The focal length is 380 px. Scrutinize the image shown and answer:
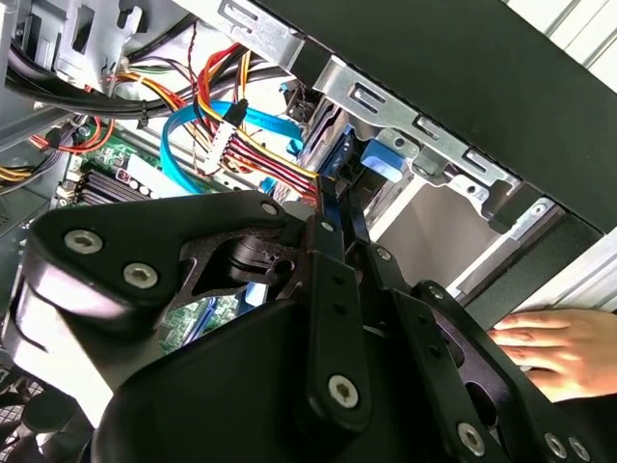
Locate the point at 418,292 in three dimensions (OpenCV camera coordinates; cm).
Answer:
(3.5, 2.0, 11.8)

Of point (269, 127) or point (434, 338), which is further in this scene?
point (269, 127)

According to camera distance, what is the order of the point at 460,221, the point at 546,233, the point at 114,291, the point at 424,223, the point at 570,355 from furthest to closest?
the point at 570,355 → the point at 424,223 → the point at 460,221 → the point at 546,233 → the point at 114,291

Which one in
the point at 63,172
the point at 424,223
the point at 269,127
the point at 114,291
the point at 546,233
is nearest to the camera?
the point at 114,291

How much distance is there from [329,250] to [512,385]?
56 mm

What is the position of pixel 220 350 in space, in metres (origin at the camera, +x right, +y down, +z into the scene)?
(-0.016, 0.022, 0.070)

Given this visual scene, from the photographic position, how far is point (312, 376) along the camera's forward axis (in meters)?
0.06

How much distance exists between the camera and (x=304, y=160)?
190 millimetres

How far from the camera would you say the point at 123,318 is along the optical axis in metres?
0.07

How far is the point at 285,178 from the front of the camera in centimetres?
16.0

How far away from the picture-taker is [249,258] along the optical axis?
111 millimetres

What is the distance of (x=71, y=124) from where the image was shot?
0.28 meters

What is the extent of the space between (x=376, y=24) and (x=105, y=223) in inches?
3.60

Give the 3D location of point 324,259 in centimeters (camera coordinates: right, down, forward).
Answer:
(0.4, 0.8, 9.7)

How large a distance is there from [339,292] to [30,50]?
31.1 centimetres

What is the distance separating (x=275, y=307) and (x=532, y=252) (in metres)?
0.11

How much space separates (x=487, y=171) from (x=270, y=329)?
0.10m

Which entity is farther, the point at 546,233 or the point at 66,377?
the point at 546,233

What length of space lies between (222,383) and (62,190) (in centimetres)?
30.4

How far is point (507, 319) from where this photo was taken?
39.9 centimetres

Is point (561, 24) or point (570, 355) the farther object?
point (570, 355)

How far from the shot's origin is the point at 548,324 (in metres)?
0.38

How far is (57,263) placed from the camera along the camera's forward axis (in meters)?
0.06
